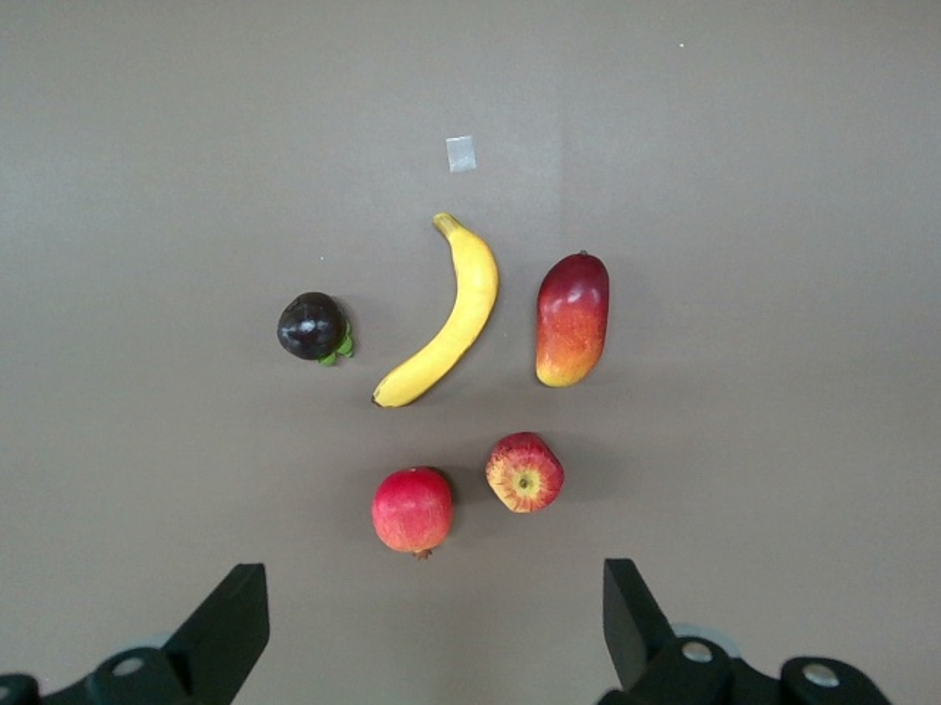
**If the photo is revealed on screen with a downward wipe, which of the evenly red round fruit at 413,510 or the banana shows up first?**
the banana

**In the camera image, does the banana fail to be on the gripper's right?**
yes

